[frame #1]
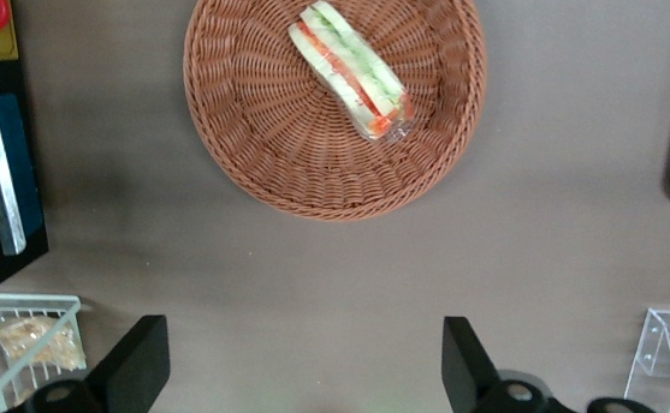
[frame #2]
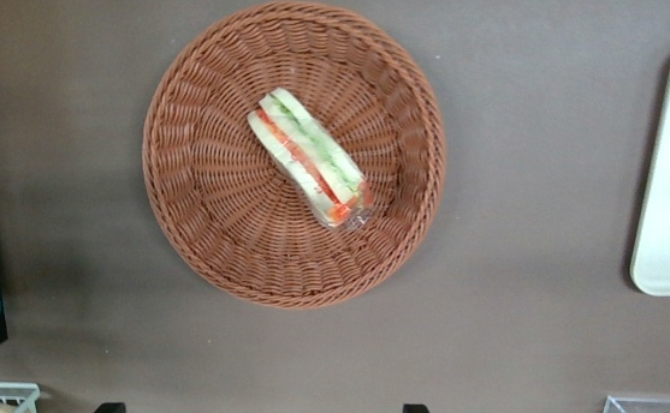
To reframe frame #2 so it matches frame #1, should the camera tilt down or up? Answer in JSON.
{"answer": "down"}
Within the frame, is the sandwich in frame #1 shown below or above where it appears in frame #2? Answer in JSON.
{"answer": "above"}
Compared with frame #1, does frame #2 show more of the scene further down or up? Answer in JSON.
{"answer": "up"}
